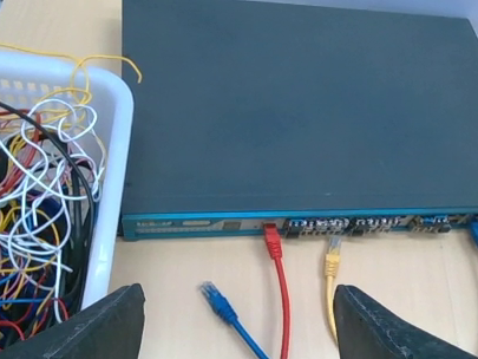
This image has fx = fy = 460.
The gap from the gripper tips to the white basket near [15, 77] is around 313 millimetres.
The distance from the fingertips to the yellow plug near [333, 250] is 303 millimetres.
